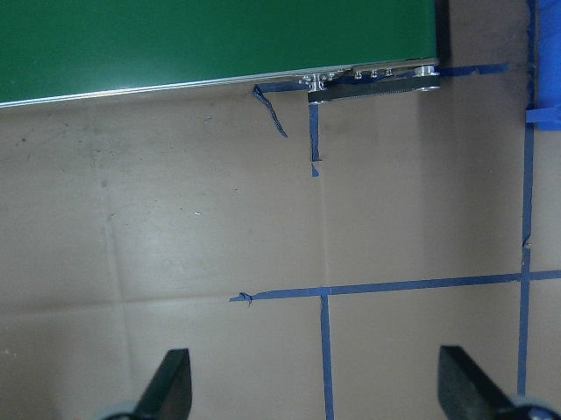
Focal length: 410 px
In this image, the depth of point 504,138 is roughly 0.456 m.
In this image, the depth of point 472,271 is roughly 0.484 m.
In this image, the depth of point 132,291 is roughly 0.493 m.
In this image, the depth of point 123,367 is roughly 0.511 m.
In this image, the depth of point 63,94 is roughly 0.382 m.
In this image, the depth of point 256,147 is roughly 0.461 m.
